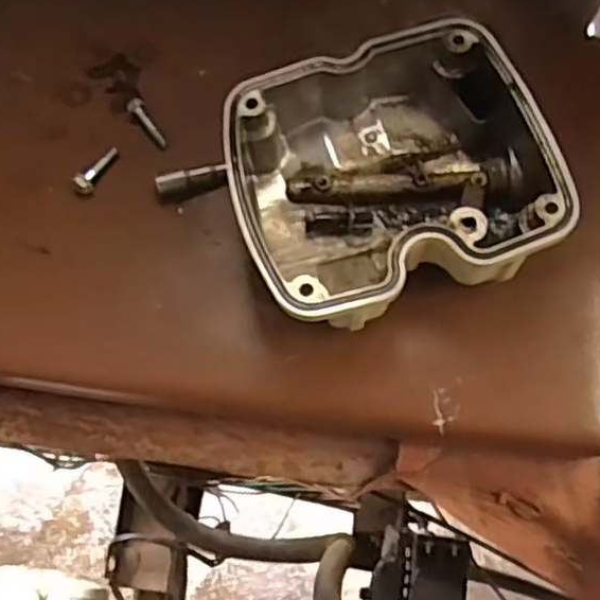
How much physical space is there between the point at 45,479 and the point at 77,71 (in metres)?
0.856

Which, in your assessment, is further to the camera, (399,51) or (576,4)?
(576,4)

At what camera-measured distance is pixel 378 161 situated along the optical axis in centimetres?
41.6

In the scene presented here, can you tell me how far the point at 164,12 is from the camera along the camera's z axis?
1.613 ft

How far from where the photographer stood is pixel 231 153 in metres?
0.369

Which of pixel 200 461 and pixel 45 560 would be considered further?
pixel 45 560

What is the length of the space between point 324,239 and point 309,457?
0.131m

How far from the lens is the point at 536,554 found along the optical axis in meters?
0.404

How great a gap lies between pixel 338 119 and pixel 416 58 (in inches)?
2.04

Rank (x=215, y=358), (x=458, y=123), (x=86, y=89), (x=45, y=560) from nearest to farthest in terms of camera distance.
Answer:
(x=215, y=358) < (x=458, y=123) < (x=86, y=89) < (x=45, y=560)

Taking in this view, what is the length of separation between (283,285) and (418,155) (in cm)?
13.3

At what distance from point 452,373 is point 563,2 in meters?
0.268

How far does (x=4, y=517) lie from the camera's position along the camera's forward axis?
1125 millimetres

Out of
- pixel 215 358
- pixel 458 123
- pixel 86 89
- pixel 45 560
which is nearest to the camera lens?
pixel 215 358

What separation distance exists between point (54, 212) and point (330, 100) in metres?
0.171

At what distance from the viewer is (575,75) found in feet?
1.513

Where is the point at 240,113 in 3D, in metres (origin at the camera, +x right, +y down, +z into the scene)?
(-0.030, -0.093, 0.374)

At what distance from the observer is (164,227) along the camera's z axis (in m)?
0.419

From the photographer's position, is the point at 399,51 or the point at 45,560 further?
the point at 45,560

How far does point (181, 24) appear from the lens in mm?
488

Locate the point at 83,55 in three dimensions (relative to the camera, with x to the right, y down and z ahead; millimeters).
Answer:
(-137, -153, 474)

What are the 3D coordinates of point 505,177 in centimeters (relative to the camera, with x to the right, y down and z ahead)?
(11.2, -6.6, 39.4)

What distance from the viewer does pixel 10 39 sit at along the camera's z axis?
1.585 feet
